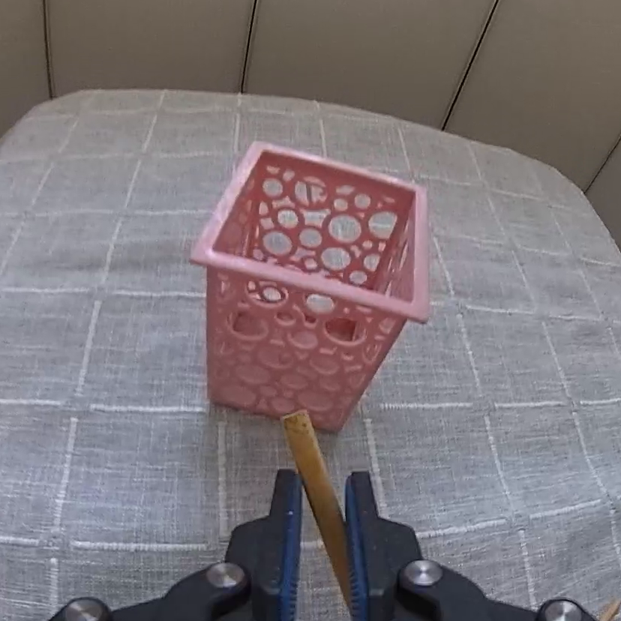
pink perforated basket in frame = Yes.
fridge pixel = Not visible.
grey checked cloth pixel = (42, 346)
